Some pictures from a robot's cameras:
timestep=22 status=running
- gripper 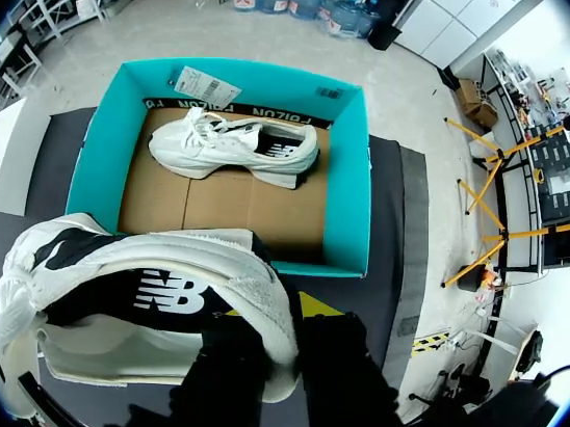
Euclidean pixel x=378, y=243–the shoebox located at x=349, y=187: 175 mm
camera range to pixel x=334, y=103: 333 mm
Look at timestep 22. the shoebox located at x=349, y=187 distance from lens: 314 mm
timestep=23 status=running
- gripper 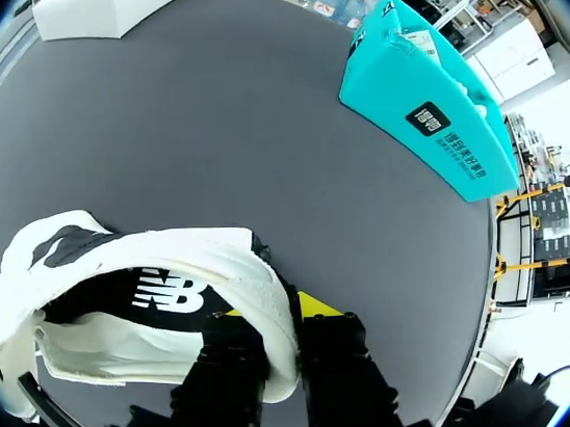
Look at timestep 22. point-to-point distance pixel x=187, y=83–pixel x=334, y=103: 257 mm
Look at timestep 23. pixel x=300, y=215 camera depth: 246 mm
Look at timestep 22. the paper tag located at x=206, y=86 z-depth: 310 mm
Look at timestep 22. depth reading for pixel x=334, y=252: 335 mm
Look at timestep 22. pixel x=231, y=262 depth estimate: 88 mm
